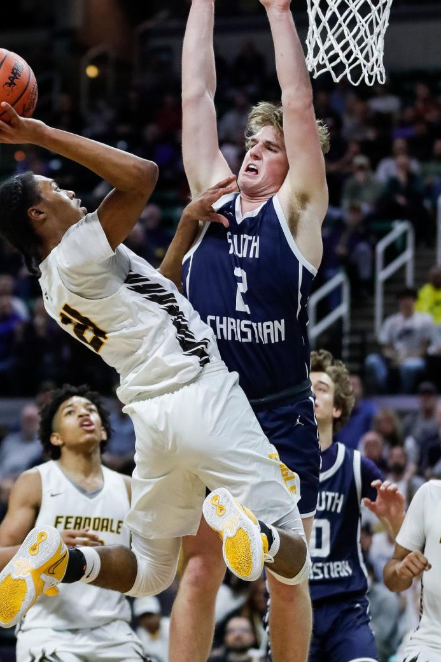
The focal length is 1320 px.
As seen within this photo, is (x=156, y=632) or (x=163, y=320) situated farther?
(x=156, y=632)

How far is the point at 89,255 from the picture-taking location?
16.5 feet

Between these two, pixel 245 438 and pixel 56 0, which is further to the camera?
pixel 56 0

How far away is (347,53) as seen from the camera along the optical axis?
630 centimetres

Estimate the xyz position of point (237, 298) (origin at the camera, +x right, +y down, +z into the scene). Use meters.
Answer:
(0.07, -0.13, 5.45)

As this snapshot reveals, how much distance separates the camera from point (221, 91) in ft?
60.2

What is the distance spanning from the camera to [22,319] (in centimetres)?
1431

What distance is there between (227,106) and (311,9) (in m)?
11.7

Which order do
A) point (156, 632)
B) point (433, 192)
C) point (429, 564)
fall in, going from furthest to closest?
point (433, 192)
point (156, 632)
point (429, 564)

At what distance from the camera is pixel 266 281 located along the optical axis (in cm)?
541

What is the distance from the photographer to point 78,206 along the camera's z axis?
539 cm

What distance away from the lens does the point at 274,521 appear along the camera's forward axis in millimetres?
5010

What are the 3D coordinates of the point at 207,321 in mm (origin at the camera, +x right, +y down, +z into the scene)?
(-53, -40, 5510)

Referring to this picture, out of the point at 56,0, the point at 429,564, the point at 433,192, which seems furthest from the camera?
the point at 56,0

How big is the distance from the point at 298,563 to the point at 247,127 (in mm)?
2030

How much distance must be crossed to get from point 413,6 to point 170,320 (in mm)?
14637

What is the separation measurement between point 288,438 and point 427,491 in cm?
152

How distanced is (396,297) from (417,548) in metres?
7.67

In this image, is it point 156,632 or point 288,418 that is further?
point 156,632

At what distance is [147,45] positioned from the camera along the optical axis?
2094 centimetres

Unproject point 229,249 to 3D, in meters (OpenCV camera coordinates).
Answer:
(0.04, -0.34, 5.53)

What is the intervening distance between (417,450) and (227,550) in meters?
6.69

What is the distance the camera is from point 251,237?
18.0ft
